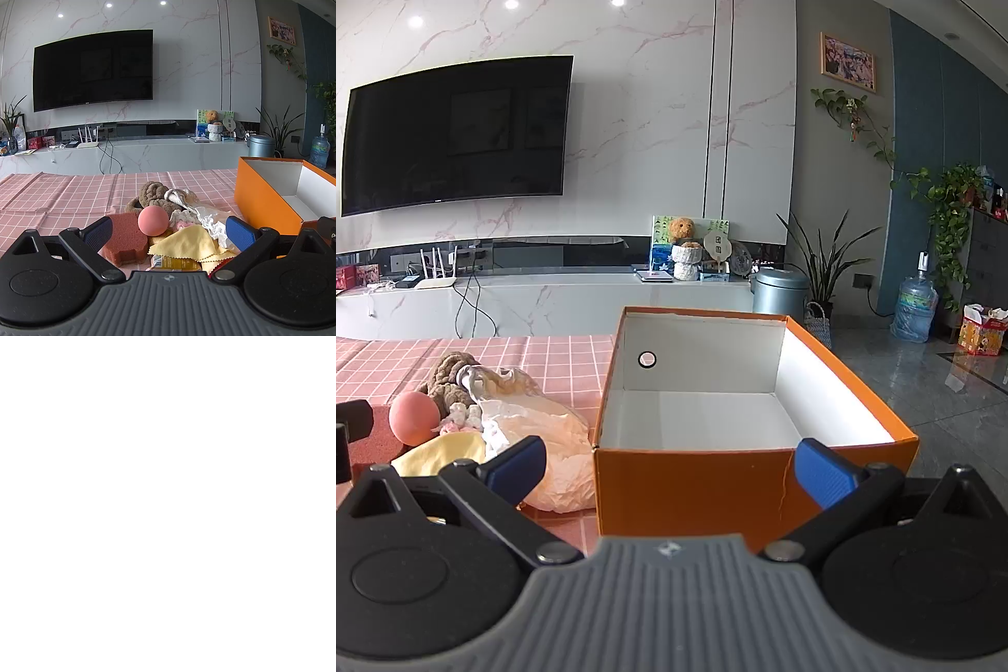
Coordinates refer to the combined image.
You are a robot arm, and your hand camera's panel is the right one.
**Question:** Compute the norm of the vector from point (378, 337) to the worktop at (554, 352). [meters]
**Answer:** 1.45 m

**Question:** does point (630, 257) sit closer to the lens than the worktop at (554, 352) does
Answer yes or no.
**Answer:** no

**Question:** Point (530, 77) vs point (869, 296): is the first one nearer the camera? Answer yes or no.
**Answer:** yes

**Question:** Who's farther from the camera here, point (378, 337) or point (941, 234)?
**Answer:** point (941, 234)

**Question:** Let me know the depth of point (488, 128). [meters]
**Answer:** 1.42 m

